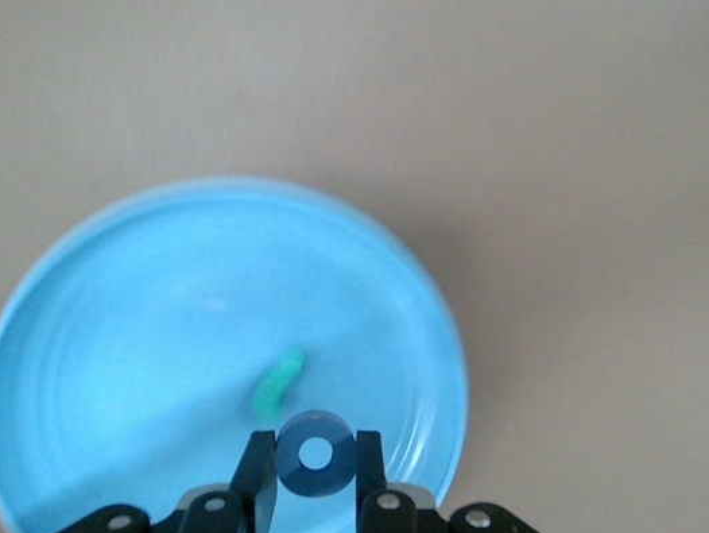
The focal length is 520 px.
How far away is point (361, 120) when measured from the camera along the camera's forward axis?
0.751 ft

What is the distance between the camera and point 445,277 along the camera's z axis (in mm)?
246

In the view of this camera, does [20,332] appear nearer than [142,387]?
Yes

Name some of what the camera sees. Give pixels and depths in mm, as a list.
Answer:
- blue plate (127,339): 221 mm

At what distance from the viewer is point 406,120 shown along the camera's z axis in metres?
0.232

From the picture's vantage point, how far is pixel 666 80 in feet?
0.821

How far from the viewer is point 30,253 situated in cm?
21.5

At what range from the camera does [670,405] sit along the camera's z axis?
27.7cm

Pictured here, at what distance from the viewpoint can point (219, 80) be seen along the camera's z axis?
0.712 feet

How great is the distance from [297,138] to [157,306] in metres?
0.094

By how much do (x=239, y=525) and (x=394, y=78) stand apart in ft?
0.609

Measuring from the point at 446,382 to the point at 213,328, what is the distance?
0.104 m

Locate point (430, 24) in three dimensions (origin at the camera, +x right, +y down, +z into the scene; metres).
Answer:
(0.033, -0.106, 0.228)

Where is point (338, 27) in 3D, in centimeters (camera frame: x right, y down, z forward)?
(-0.7, -10.2, 22.2)

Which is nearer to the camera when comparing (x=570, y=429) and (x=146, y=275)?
(x=146, y=275)

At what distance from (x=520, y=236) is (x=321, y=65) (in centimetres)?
12.1

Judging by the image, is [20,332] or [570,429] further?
[570,429]

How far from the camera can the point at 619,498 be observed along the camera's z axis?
28.1 cm
